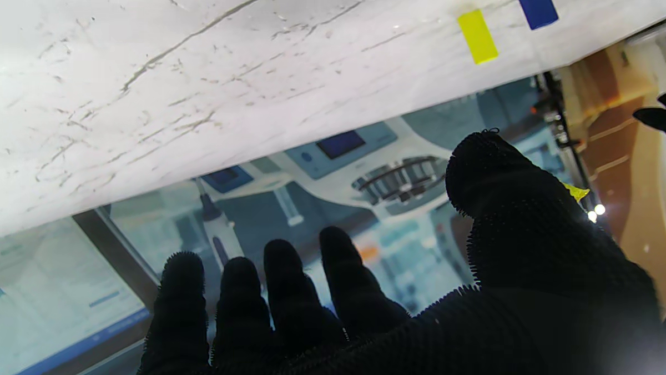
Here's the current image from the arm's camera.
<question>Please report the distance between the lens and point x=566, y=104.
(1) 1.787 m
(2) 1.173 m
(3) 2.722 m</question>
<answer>(2)</answer>
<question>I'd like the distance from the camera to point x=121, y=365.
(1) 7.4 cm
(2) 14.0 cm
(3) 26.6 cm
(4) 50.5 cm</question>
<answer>(4)</answer>
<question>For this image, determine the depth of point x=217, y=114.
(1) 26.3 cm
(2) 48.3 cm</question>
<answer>(1)</answer>
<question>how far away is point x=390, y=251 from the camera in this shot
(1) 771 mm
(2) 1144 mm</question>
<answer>(1)</answer>
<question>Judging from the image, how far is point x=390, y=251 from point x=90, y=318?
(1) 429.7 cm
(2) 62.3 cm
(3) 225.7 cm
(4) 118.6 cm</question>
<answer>(2)</answer>
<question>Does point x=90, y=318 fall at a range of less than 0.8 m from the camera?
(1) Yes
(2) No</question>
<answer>(1)</answer>
